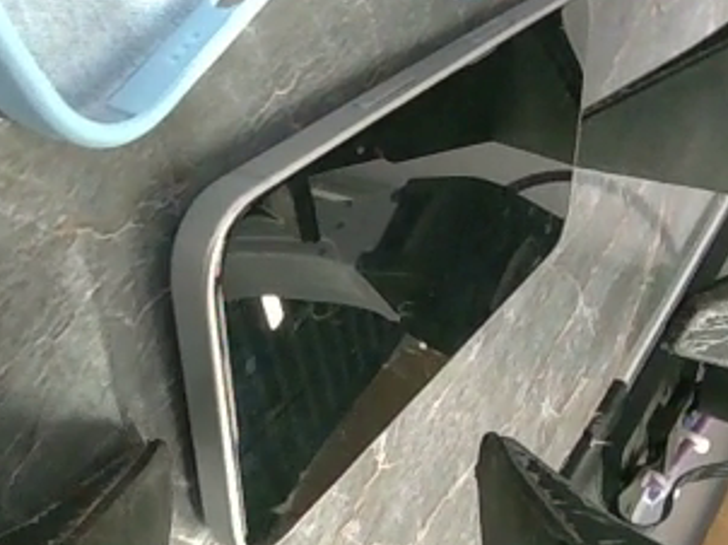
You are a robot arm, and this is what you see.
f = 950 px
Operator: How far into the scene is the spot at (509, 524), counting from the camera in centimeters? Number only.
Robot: 11.7
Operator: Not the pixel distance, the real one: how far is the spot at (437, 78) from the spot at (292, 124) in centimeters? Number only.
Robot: 3.3
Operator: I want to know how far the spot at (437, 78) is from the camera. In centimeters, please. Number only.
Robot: 17.6
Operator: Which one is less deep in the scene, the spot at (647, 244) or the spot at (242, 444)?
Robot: spot at (242, 444)
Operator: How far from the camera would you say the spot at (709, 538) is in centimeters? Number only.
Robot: 70.8
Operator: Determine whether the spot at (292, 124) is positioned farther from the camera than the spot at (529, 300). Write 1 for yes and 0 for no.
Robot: 0
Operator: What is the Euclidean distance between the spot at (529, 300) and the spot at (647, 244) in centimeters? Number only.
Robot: 11.6
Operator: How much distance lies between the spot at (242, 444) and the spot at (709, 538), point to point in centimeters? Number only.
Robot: 64.7
